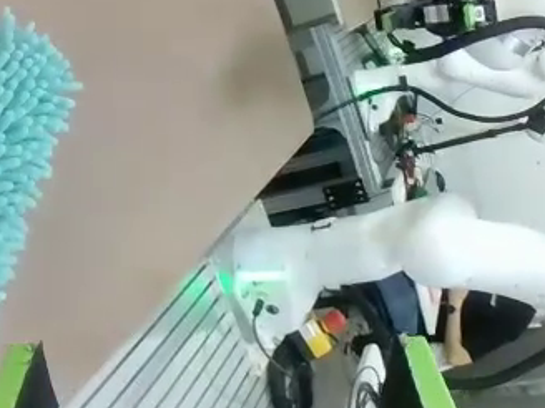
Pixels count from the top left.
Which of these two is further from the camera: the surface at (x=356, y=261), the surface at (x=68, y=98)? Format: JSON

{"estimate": "surface at (x=356, y=261)"}

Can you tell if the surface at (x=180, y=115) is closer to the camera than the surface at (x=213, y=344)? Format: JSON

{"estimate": true}

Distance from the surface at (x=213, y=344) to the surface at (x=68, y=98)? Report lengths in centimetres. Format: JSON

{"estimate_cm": 54.3}

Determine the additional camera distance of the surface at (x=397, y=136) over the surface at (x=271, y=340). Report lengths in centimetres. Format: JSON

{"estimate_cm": 148.4}

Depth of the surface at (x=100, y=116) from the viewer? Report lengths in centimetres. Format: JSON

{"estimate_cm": 55.8}

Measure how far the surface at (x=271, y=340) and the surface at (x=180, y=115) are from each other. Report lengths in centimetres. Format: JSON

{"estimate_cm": 52.6}

